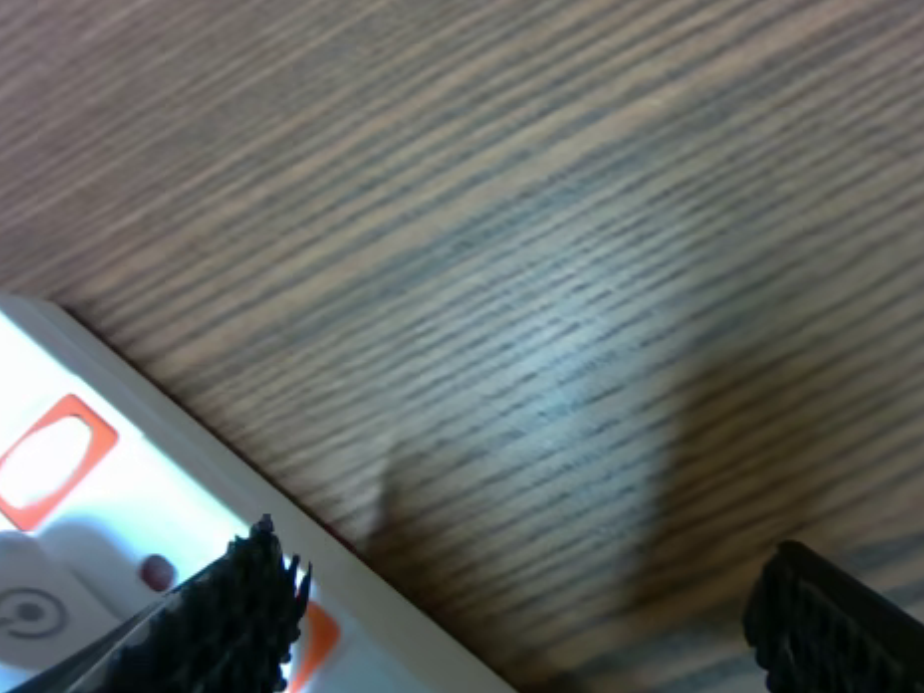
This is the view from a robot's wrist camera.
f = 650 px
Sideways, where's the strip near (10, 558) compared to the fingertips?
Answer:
left by 7.8 cm
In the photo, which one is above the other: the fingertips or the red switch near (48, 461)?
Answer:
the red switch near (48, 461)
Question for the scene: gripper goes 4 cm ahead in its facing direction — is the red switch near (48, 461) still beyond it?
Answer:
no
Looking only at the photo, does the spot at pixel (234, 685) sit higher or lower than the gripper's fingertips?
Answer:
lower
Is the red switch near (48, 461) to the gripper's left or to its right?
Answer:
left
